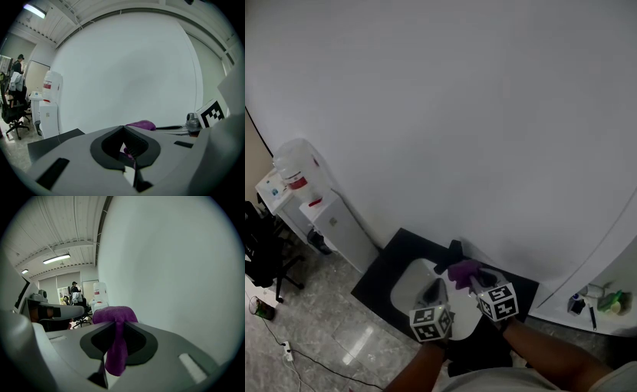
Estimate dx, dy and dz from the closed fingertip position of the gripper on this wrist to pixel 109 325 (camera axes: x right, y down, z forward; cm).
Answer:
(-1.3, -0.2, -2.6)

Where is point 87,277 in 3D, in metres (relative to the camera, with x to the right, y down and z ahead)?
(-2.210, -0.978, 3.297)

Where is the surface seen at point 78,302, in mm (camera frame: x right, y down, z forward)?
(-1693, 390, 1946)

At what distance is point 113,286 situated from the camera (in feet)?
2.428

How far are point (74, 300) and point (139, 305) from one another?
7.527 ft

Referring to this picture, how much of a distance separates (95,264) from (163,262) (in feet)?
12.863

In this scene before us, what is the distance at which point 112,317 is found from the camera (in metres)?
0.108

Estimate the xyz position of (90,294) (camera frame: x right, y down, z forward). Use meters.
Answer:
(-1.939, 0.093, 3.282)

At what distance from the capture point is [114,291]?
0.711 metres

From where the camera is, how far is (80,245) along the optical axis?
1435 mm

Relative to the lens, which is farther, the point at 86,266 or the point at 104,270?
the point at 86,266

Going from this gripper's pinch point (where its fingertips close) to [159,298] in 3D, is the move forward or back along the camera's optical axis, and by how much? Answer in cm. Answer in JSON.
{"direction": "forward", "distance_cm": 9.6}

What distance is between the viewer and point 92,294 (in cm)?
332.8

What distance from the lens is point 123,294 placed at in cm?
49.3

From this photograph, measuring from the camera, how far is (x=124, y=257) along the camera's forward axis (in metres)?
0.379

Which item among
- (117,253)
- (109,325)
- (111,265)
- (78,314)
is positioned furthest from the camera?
(111,265)

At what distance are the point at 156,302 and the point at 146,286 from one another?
0.275 feet

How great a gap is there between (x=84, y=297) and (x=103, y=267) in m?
1.623

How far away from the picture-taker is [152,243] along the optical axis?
17.1 cm

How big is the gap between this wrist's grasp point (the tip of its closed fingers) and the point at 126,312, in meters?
0.022

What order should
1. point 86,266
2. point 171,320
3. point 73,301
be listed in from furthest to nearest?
point 86,266 > point 73,301 > point 171,320

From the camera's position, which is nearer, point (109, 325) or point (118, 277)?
point (109, 325)

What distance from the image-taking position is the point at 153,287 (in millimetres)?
224

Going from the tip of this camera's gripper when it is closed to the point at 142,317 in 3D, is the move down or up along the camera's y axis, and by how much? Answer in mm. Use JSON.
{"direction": "down", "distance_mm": 93}

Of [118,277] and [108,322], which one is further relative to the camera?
[118,277]

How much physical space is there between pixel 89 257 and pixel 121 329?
11.743 feet

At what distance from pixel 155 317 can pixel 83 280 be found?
13.357 feet
